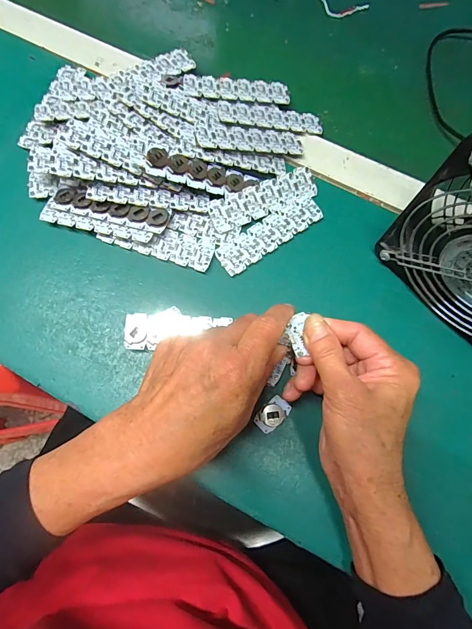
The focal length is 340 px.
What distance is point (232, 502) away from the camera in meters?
0.261

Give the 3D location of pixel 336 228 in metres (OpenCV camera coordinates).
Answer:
(0.095, -0.082, 0.327)

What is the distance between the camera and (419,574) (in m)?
0.197

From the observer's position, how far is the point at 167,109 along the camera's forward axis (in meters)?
0.317

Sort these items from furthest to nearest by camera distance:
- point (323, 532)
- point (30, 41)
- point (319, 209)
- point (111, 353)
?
point (30, 41) → point (319, 209) → point (111, 353) → point (323, 532)

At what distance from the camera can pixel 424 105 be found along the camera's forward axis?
370mm

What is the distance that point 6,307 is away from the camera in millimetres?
300

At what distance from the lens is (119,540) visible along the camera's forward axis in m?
0.329

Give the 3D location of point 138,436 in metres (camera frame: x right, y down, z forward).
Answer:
(-0.056, 0.071, 0.199)

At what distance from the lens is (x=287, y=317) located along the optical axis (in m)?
0.226

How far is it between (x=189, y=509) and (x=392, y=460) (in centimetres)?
34.3

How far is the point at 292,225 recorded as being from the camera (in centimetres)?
32.1

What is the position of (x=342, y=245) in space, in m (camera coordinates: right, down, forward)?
(0.099, -0.065, 0.322)

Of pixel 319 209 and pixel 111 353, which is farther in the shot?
pixel 319 209

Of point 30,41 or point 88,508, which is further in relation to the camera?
point 30,41

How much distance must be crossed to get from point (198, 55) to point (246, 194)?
0.193m

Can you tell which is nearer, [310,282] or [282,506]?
[282,506]

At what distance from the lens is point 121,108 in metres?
0.313

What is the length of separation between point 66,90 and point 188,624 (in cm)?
48.6

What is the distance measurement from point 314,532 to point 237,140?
333 millimetres

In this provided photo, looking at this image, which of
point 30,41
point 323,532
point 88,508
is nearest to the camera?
point 88,508

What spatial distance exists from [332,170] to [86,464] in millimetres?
325

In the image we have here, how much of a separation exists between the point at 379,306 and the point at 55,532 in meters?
0.288
